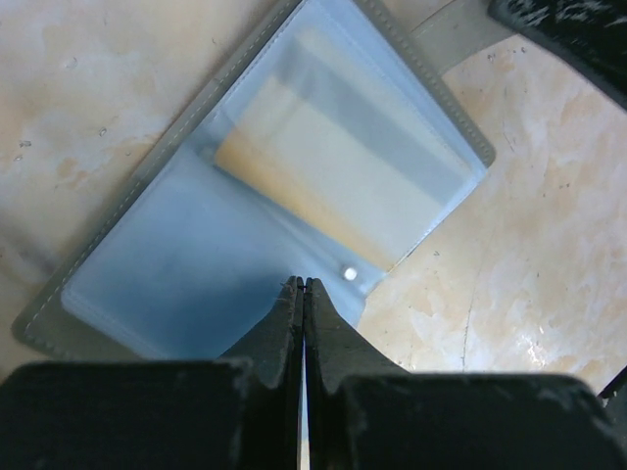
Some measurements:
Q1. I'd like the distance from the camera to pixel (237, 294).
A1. ~0.141 m.

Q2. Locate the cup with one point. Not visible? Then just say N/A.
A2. N/A

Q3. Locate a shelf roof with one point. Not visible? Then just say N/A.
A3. N/A

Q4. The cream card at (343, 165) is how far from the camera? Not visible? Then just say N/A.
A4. ~0.152 m.

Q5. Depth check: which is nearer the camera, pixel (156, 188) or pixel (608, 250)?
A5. Pixel (156, 188).

